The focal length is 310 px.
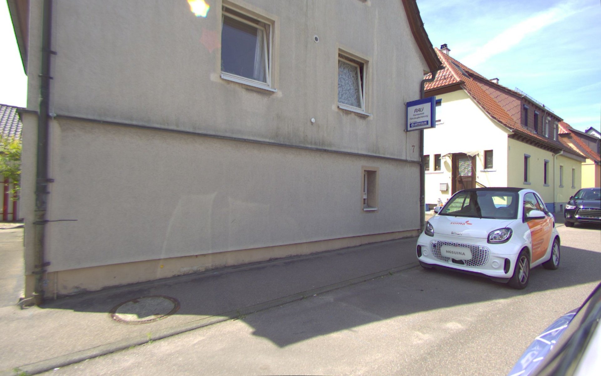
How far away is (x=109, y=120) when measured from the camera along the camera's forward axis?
4.26 m

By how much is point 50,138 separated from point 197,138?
1.86 metres

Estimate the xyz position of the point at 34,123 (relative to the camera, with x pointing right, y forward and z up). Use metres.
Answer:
(-3.16, 3.76, 0.71)

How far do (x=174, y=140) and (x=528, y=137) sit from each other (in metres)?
16.7

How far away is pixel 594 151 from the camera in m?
27.2

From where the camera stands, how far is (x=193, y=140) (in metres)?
4.93

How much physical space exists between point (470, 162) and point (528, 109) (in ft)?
19.7

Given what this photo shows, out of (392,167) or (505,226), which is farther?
(392,167)

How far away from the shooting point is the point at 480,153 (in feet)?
48.4

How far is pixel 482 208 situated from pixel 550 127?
62.1 feet

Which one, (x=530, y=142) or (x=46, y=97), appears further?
(x=530, y=142)

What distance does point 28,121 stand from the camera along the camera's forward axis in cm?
371

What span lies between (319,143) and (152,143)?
336cm

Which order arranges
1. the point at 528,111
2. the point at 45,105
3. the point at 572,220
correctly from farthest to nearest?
the point at 528,111
the point at 572,220
the point at 45,105

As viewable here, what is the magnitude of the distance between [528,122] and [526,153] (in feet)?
12.2

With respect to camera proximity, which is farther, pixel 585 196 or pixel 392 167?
pixel 585 196

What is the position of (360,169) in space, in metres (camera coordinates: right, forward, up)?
(1.54, 7.44, 0.34)

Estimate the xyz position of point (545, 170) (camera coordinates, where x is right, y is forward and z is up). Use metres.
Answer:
(13.73, 17.13, 0.76)

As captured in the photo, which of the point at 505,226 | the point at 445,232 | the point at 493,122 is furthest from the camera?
the point at 493,122

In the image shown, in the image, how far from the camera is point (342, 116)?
7168mm

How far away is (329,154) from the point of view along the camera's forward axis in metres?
6.78

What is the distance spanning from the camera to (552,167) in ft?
59.1

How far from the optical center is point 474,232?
5.01 meters
